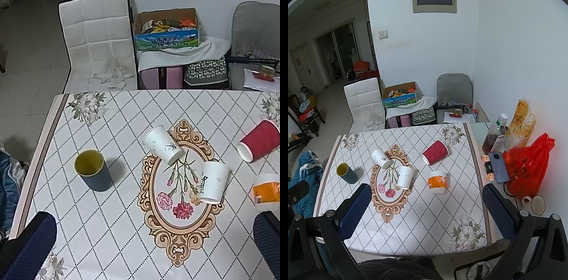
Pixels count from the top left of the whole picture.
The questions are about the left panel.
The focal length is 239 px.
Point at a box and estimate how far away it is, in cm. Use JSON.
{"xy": [168, 28], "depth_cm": 120.9}
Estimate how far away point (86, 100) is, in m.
0.769
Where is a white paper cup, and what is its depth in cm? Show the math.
Pixel: (163, 144)
Opposite edges: (149, 131), (175, 161)
Size in pixels = sqrt((175 - 149)^2 + (161 - 131)^2) = 40 px
Physical size: about 9.9 cm
Depth = focal length * physical size / size in pixels = 239 * 9.9 / 40 = 59.2 cm
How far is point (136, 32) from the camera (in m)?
1.204
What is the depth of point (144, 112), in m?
0.725
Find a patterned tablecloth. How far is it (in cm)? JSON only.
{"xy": [113, 248], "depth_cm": 50.7}
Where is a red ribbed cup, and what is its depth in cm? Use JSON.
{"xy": [260, 140], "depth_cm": 57.2}
